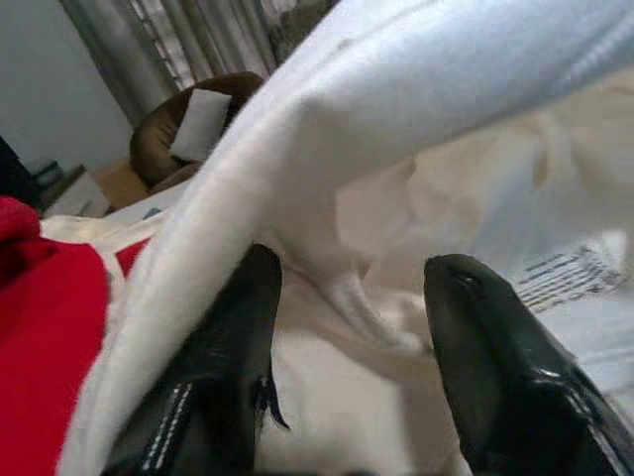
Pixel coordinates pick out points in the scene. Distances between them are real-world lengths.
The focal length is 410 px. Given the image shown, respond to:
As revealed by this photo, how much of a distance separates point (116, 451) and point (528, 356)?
2.43 inches

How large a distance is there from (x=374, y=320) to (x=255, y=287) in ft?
0.146

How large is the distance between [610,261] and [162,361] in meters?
0.121

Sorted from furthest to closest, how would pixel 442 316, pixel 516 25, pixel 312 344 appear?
pixel 312 344 > pixel 442 316 > pixel 516 25

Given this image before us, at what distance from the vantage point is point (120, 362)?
0.061m

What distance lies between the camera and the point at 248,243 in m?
0.067

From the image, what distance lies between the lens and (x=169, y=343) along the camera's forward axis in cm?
6.2

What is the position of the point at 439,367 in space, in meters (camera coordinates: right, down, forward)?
(0.029, 0.031, 0.096)

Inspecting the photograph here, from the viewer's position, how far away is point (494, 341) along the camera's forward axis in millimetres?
66

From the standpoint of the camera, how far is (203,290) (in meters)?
0.064

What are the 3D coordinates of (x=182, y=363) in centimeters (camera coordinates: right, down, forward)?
(-2.1, 1.9, 6.1)

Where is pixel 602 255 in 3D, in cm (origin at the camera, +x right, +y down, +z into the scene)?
(8.2, 0.5, 11.6)

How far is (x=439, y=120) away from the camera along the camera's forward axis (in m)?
0.058

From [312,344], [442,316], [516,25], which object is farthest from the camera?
[312,344]

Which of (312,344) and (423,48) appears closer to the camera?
(423,48)

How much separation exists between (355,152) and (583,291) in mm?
92

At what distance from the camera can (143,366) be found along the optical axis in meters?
0.060

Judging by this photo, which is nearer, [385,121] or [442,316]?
[385,121]

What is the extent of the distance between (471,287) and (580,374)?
0.023 m

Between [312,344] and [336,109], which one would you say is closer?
[336,109]

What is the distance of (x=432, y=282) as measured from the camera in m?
0.095

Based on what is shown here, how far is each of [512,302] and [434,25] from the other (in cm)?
4.8

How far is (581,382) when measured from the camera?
0.060 meters
